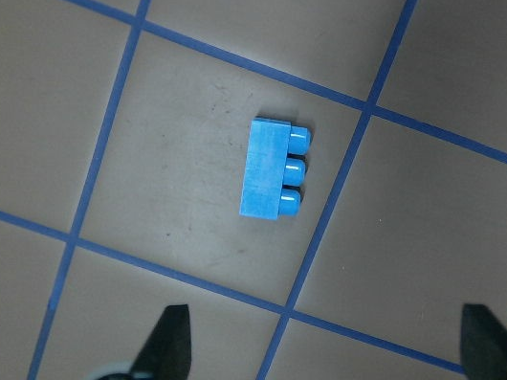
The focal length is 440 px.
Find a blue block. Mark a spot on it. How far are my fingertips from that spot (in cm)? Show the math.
Where the fingertips would meet: at (328, 311), depth ≈ 16.0 cm
Blue block: at (271, 169), depth ≈ 42.7 cm
Ahead = object depth - fingertip depth = 42.7 - 16.0 = 26.7 cm
Right of the fingertips ≈ -3.5 cm
Down from the fingertips ≈ -4.0 cm
Distance = sqrt(ahead^2 + right^2 + down^2) = sqrt(26.7^2 + (-3.5)^2 + (-4.0)^2) = 27.2 cm
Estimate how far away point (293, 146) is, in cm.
42.8
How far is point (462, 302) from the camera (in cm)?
48.5
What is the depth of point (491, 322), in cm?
12.9
